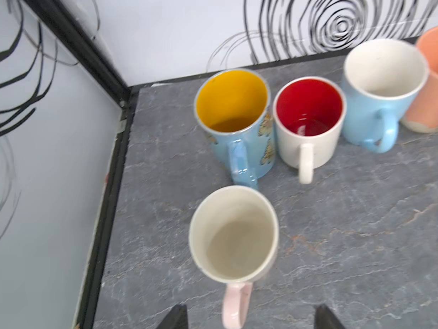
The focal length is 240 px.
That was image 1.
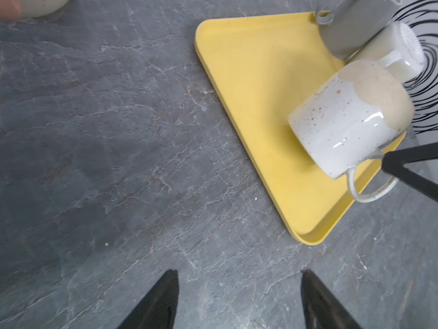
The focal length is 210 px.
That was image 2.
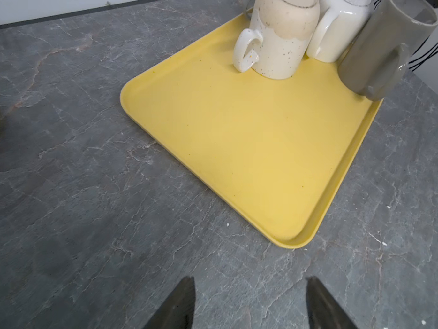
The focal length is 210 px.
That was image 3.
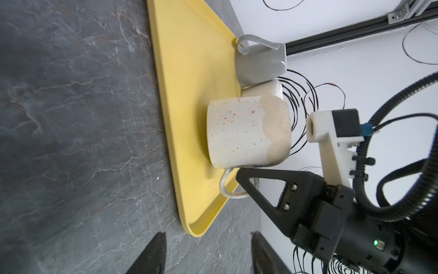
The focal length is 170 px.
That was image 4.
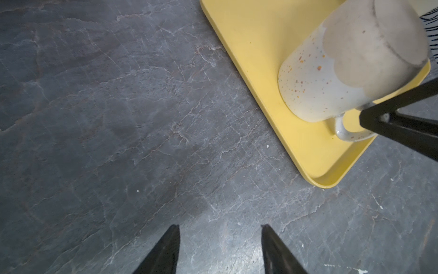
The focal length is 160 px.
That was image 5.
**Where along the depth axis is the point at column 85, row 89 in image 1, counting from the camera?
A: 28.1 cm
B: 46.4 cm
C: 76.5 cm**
B

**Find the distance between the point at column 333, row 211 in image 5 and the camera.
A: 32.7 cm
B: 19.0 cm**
B

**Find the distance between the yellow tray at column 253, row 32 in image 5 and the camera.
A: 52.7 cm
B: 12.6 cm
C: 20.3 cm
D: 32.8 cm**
C

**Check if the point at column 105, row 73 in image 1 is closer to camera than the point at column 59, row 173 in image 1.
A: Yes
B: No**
B

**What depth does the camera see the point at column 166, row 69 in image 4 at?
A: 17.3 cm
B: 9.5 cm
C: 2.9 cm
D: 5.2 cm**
A

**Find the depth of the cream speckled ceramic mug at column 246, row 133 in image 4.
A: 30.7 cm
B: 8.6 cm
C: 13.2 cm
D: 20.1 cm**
D

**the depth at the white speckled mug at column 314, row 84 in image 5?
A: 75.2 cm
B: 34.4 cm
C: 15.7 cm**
C

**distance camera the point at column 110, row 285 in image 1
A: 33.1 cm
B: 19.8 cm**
A

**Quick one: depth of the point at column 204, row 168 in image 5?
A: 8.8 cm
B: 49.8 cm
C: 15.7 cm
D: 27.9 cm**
C

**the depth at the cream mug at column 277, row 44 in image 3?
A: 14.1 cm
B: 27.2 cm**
B

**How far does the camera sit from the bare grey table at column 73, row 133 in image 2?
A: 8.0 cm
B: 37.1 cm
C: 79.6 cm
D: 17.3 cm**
D

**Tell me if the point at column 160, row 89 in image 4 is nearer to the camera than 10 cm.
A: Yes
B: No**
B

